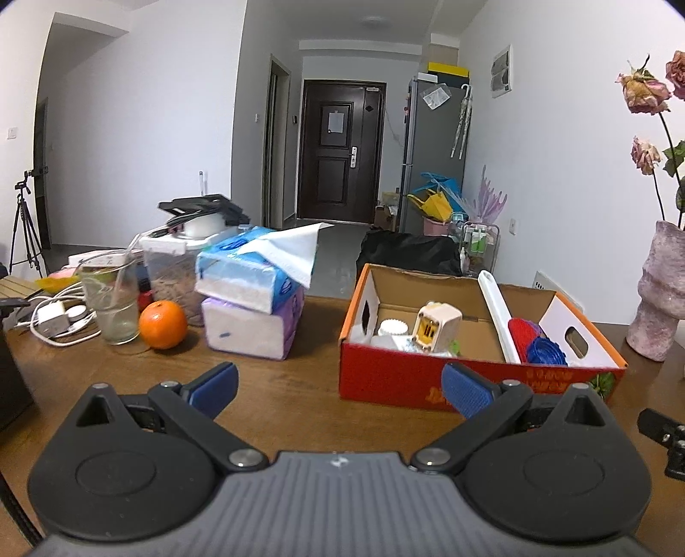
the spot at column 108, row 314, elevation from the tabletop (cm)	4.6
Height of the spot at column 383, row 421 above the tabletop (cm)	0.0
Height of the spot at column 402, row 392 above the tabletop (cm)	2.2
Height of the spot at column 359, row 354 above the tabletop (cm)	6.1
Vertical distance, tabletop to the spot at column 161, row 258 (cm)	10.0
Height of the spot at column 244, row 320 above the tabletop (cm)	5.2
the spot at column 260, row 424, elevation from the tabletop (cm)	0.0
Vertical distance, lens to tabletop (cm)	22.2
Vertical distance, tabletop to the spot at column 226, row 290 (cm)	8.3
